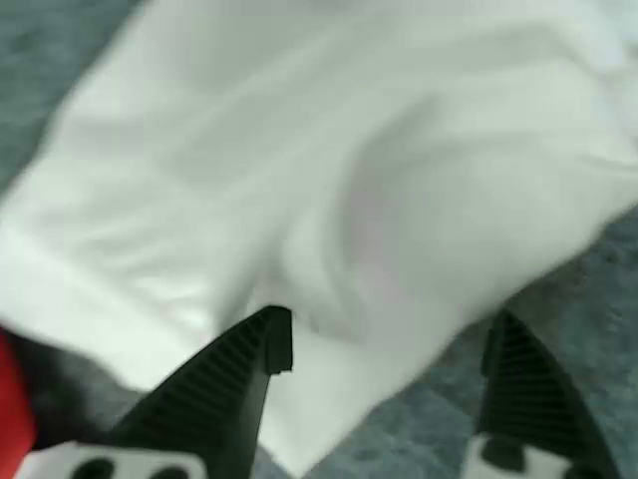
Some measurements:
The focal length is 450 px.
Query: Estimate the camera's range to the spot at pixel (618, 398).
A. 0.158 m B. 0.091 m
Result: A
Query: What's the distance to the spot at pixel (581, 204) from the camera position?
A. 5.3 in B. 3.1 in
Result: A
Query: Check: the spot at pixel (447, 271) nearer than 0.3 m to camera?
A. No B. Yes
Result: B
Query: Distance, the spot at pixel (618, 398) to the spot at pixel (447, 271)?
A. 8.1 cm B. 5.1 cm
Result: A
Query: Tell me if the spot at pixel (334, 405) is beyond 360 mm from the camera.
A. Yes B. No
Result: B
